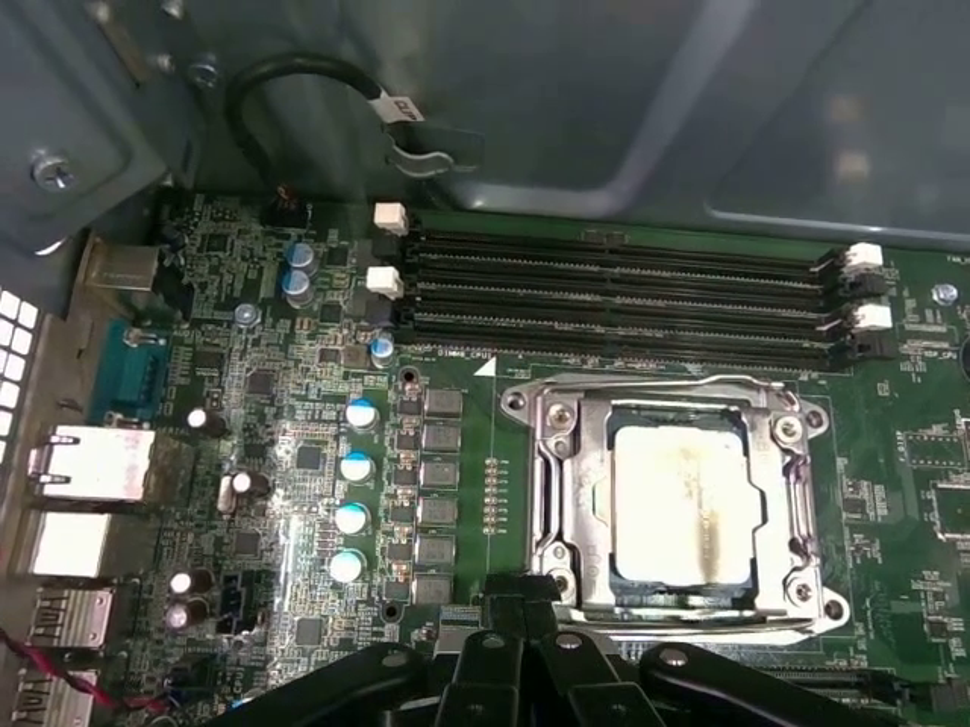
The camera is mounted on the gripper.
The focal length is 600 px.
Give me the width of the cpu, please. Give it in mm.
45
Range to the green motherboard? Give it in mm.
173
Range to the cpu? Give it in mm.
171
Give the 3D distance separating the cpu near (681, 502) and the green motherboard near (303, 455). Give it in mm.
109
